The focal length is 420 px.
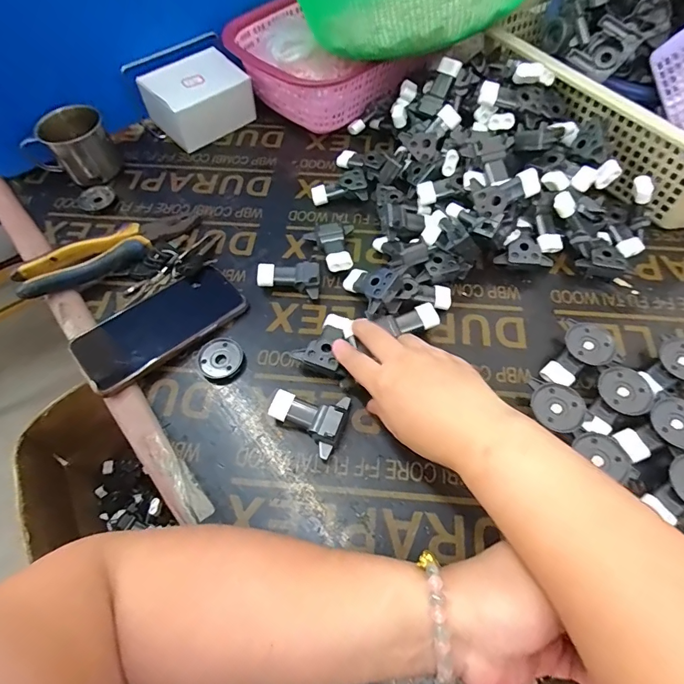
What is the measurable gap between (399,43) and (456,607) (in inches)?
20.54

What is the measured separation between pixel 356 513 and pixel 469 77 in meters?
0.49

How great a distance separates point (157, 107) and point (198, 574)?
549 mm

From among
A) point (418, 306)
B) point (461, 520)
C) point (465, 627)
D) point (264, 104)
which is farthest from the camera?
point (264, 104)

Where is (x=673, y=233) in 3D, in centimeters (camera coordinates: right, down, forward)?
(38.3, -12.6, 48.0)

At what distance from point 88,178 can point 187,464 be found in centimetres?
39.7

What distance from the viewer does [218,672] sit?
0.772 ft

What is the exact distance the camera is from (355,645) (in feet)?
0.77

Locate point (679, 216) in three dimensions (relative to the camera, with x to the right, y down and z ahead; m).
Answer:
(0.368, -0.137, 0.454)

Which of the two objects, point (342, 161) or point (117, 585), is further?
point (342, 161)

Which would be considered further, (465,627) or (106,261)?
(106,261)

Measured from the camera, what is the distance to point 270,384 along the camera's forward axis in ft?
1.30

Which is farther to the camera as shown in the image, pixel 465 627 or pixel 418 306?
pixel 418 306

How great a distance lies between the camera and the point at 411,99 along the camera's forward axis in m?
0.52

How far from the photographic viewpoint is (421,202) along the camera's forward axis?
1.585 feet

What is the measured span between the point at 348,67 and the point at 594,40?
0.28 m

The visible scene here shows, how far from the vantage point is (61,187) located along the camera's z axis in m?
0.52

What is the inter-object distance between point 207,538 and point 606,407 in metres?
0.34

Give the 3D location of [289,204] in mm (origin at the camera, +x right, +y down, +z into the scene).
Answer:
(-66, -172, 520)

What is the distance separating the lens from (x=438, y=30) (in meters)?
0.44

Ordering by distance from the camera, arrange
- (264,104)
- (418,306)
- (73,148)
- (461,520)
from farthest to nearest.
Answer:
(264,104) > (73,148) > (418,306) > (461,520)

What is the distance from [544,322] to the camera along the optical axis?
0.44m

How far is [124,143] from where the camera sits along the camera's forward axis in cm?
58.6
